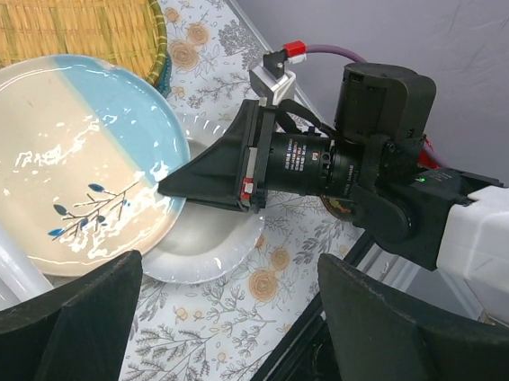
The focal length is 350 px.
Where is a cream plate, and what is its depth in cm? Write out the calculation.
Position in the image: (66, 141)
Endpoints: (1, 69), (155, 244)
Apparent span = sqrt((155 - 1)^2 + (244 - 69)^2) = 233 px
True span: about 20.0 cm
Distance = focal length * true span / apparent span = 350 * 20.0 / 233 = 30.0 cm
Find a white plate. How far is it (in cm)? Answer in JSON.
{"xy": [209, 240], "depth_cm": 39.4}
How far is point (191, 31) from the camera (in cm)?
45.2
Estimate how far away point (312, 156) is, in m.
0.311
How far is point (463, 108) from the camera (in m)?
0.413
